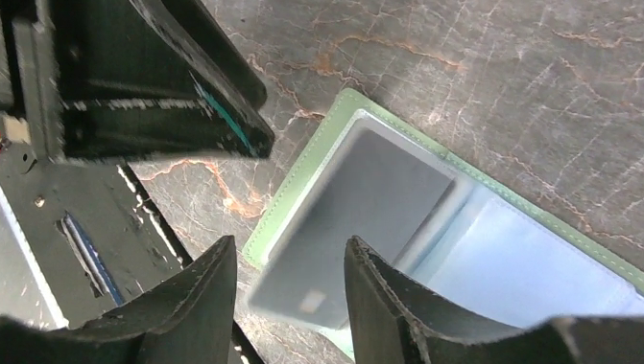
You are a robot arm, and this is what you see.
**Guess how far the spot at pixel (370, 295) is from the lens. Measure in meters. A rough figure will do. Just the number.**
0.09

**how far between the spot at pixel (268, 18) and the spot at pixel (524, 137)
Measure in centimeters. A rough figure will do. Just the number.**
15

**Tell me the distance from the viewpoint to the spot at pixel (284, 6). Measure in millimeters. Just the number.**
230

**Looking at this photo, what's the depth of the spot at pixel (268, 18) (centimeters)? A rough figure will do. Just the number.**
23

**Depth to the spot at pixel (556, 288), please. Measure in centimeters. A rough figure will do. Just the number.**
16

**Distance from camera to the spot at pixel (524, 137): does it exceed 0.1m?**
Yes

